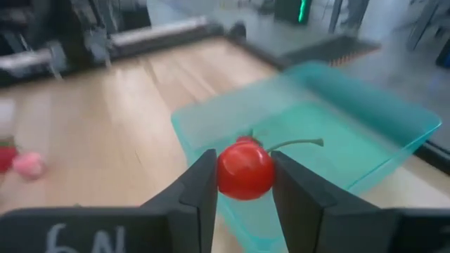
Question: How far is the small round red fruit at (246, 169) from where the fingertips are? Use centimeters. Just the number.
Answer: 1.7

